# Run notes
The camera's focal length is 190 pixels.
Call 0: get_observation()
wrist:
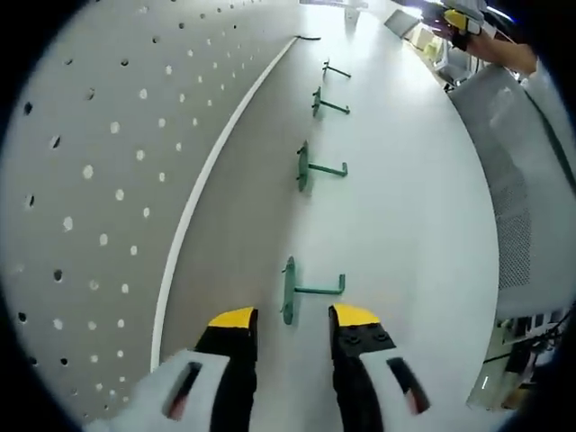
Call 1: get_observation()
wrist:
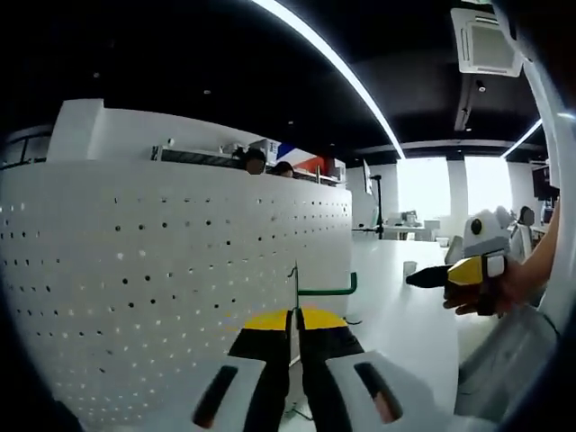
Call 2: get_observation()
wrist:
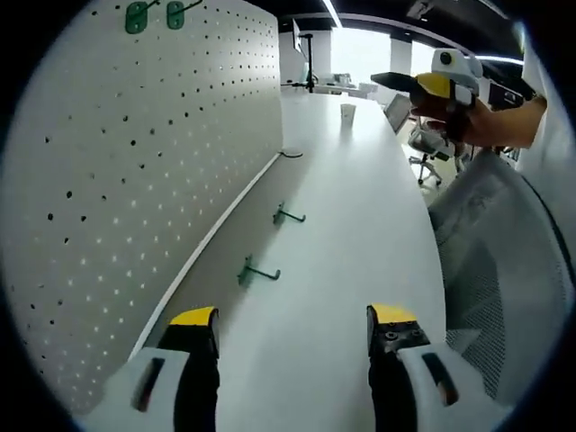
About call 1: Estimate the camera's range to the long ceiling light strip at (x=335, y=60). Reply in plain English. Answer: Maybe 134 centimeters.
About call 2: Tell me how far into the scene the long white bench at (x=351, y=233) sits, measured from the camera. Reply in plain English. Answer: Roughly 27 centimeters.
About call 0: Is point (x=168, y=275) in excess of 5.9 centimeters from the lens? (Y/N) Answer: Y
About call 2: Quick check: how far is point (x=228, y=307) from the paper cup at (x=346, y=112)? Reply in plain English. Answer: Around 80 centimeters.
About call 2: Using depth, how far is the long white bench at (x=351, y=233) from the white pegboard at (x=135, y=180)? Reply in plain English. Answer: Roughly 28 centimeters.
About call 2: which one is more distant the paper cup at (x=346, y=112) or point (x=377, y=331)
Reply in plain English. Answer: My answer is the paper cup at (x=346, y=112).
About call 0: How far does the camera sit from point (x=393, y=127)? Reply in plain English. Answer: 18 centimeters or so.
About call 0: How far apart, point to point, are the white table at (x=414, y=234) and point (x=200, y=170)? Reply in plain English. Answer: I get 19 centimeters.
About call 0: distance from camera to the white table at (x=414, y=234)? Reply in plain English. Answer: Roughly 14 centimeters from the viewpoint.
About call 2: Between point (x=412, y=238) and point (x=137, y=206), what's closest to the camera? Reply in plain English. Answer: Point (x=137, y=206), by the look of it.
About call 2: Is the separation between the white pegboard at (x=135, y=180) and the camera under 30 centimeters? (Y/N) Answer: Y
